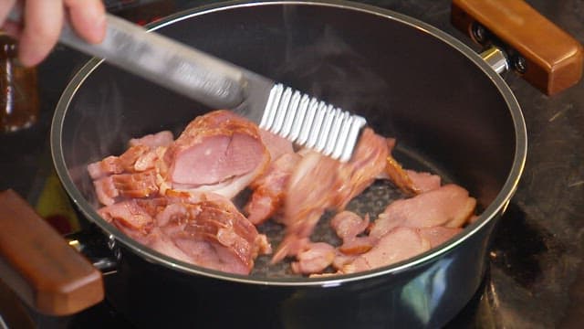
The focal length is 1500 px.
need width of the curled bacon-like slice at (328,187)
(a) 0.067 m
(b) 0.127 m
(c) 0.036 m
(c) 0.036 m

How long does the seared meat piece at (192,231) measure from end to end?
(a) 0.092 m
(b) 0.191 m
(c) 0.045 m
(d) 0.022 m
(a) 0.092 m

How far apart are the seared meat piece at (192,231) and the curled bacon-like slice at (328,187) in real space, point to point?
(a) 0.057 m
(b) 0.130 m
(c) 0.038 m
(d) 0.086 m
(d) 0.086 m

